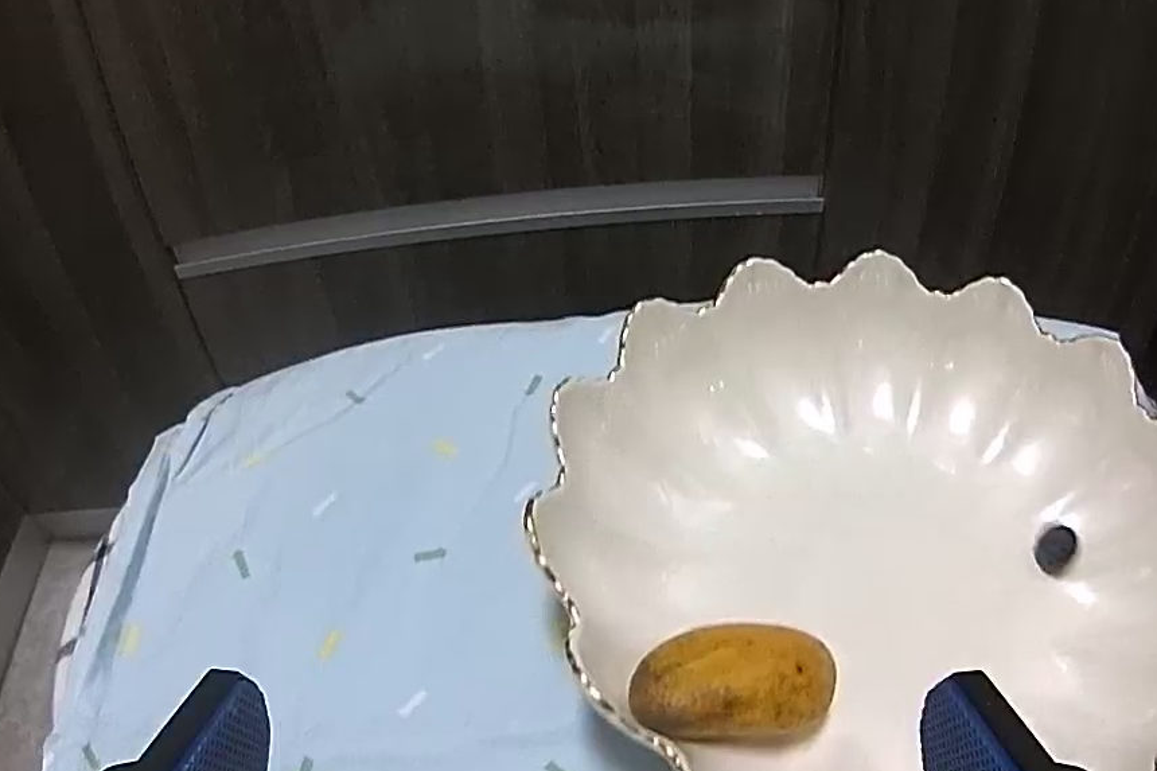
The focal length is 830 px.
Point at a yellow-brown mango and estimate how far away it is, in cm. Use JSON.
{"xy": [731, 682], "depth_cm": 25.6}
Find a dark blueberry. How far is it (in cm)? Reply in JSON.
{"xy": [1052, 549], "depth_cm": 32.4}
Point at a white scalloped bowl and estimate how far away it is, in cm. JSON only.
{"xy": [888, 458], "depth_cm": 37.5}
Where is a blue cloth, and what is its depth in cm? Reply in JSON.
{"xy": [337, 555], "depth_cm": 35.8}
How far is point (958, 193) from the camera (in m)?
0.678
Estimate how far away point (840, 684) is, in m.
0.299
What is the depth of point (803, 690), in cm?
25.9
